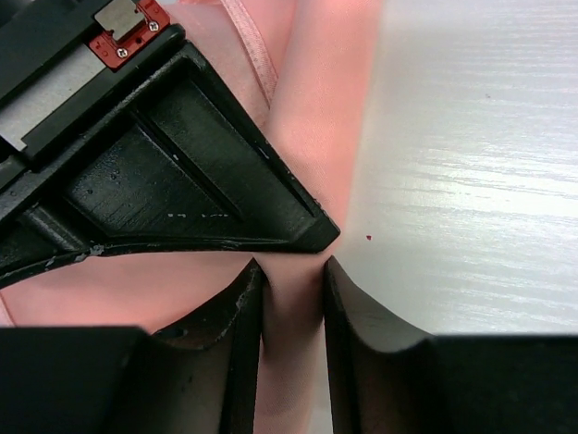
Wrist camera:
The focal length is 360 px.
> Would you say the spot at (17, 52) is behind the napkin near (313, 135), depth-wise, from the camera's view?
Nope
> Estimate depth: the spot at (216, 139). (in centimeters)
11.1
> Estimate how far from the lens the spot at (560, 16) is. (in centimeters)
13.4
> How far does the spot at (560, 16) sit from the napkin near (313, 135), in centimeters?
10.2
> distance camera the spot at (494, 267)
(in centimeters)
13.5
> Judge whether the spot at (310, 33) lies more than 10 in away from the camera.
Nope
